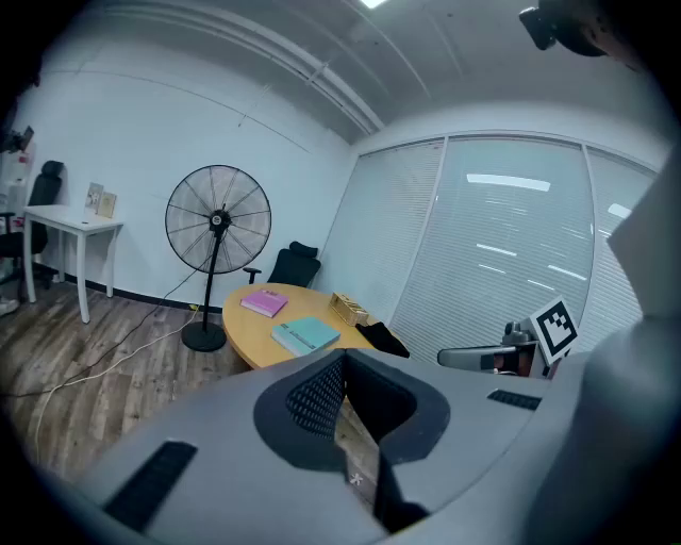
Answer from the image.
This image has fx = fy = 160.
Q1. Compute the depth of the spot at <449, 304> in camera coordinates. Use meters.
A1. Estimated at 0.838 m.

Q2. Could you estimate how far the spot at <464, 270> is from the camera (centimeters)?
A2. It's 81.3 cm away.

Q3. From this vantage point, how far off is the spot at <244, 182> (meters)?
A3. Roughly 0.952 m from the viewpoint.

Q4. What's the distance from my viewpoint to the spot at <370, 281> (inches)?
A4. The spot at <370, 281> sits about 50.7 in away.

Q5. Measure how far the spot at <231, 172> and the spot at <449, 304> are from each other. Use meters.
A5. Roughly 1.653 m.

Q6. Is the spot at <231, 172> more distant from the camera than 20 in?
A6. Yes.

